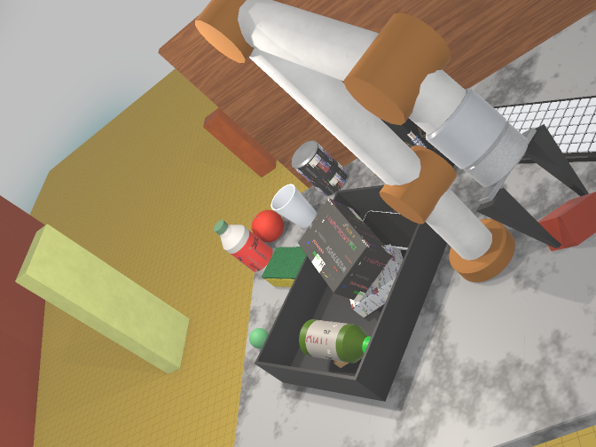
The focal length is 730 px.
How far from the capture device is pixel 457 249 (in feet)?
3.68

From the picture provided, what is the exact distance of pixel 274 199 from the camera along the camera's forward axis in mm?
1586

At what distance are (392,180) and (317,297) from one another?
1.393 feet

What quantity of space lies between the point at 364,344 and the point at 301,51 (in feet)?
1.72

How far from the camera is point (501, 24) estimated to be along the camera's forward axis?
166.8 centimetres

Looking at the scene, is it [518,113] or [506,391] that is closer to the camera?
[506,391]

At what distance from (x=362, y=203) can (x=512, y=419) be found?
583 mm

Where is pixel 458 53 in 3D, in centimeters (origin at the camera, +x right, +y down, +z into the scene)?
(38.2, -40.5, 172.7)

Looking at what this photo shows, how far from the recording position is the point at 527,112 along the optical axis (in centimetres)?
127.8

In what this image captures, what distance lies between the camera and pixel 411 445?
41.28 inches

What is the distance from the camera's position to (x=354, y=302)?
1264 mm

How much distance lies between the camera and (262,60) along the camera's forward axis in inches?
36.54

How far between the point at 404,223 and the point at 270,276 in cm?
33.6

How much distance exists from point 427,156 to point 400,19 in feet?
1.05

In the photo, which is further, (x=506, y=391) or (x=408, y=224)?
(x=408, y=224)

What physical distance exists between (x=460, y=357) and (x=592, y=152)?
379 millimetres

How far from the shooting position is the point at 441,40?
29.12 inches

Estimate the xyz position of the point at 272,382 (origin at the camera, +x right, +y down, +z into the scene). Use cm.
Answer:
(-4.7, 29.6, 135.3)

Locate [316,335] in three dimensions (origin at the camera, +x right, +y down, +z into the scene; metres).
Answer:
(0.030, 0.186, 1.209)

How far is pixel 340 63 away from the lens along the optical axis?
78.5 cm
